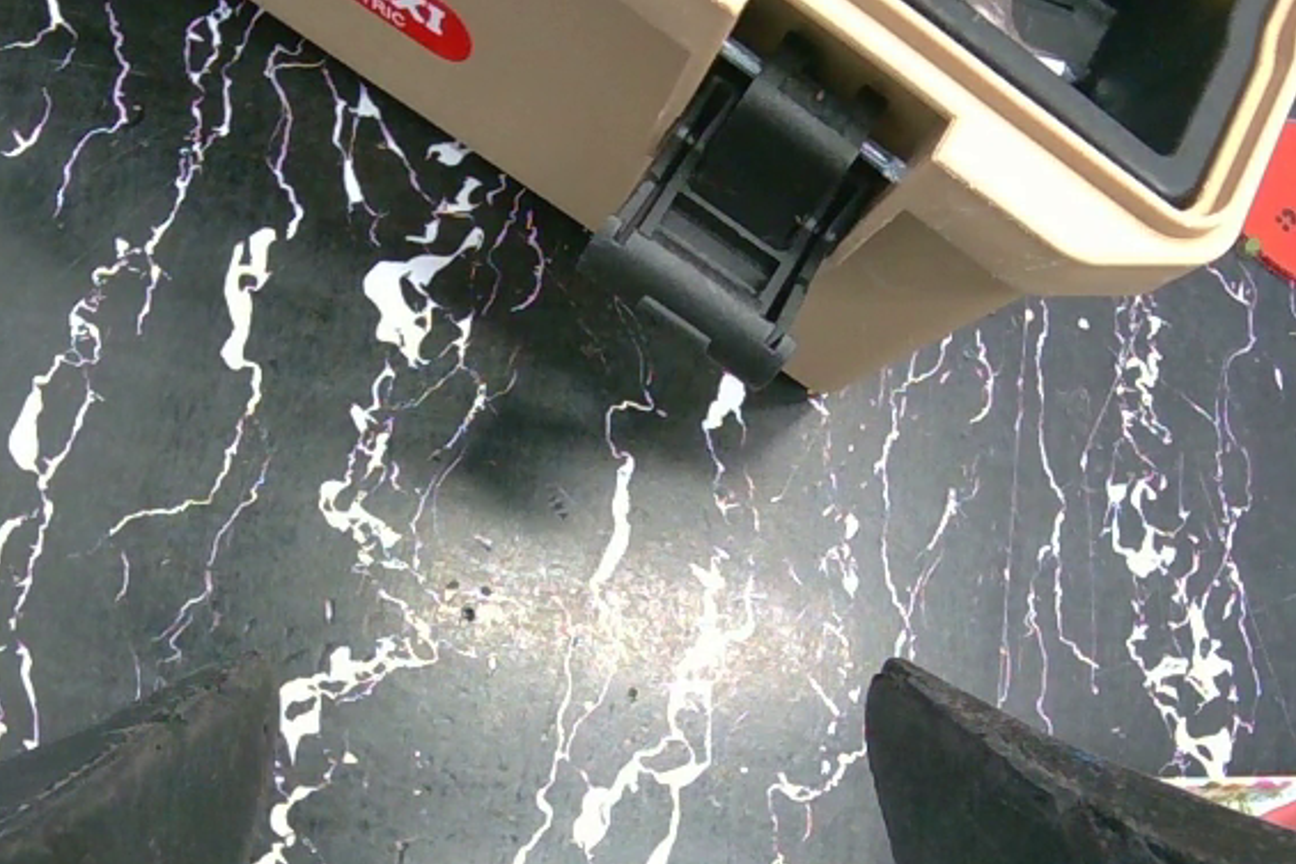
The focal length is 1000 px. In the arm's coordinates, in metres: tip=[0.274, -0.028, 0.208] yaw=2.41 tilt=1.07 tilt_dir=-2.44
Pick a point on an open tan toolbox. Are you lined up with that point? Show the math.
Open tan toolbox: pixel (916, 154)
Going straight down, the gripper lands at: (439, 705)
Error right in the image ≈ 0.085 m
Error up in the image ≈ 0.118 m
Image right, in the arm's axes = (cos(yaw), sin(yaw)) = (cos(2.41), sin(2.41)) = (-0.744, 0.668)
Image up, in the arm's axes = (-sin(yaw), cos(yaw)) = (-0.668, -0.744)
Move = error right × image right + error up × image up = 0.085 × (-0.744, 0.668) + 0.118 × (-0.668, -0.744) = (-0.142, -0.031) m
Goal = tip + move = (0.274, -0.028) + (-0.142, -0.031) = (0.132, -0.059) m
Distance to move = √((-0.142)² + (-0.031)²) = 0.145 m
Lined up (within 0.02 m)? 0.145 ≥ 0.02, so no
